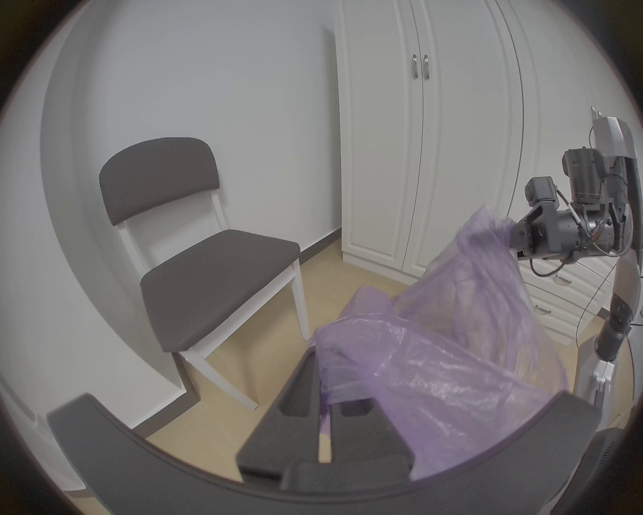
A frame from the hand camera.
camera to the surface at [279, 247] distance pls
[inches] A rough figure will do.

18in

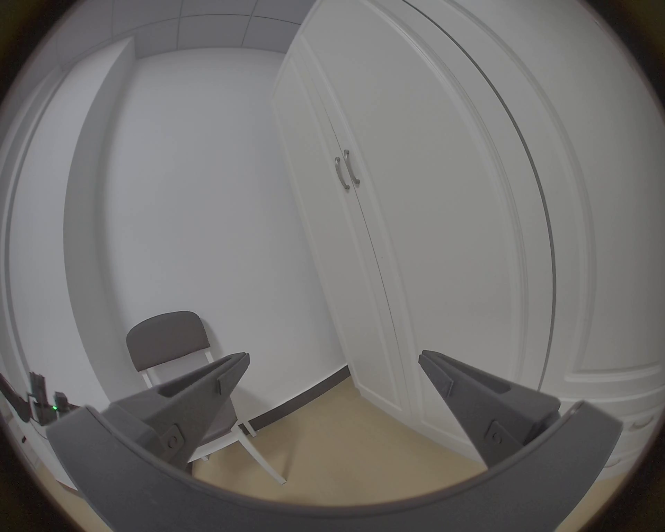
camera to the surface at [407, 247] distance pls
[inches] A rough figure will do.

16in

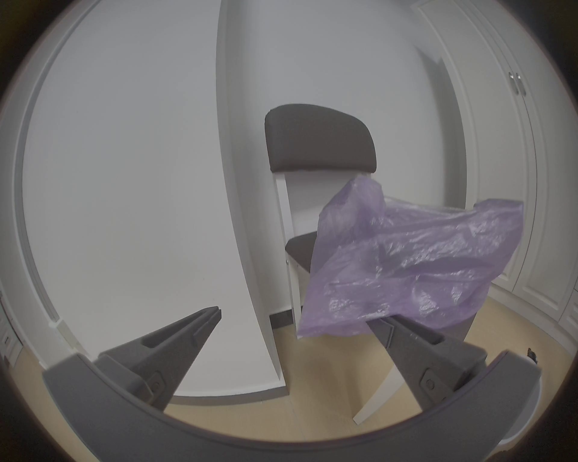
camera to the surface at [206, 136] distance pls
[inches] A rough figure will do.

6in

